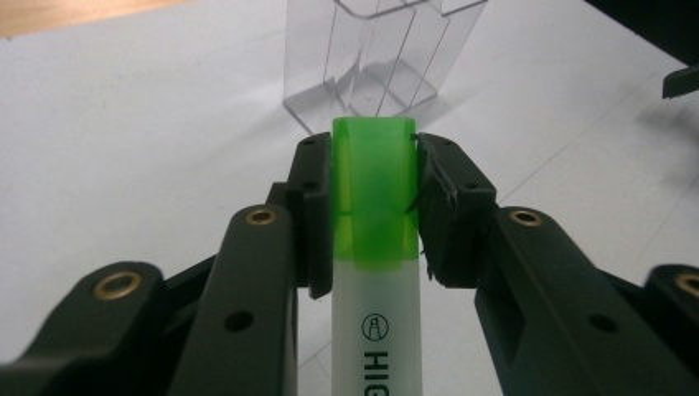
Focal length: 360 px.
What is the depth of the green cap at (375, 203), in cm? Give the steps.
True size ≈ 4.5 cm
Edge pixels: (375, 117), (375, 269)
Apparent size = 269 - 117 = 152 px
Distance from the camera = focal length × true size / apparent size = 360 × 4.5 / 152 = 10.7 cm
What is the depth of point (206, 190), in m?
0.22
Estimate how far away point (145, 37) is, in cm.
27.9
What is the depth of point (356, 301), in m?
0.10
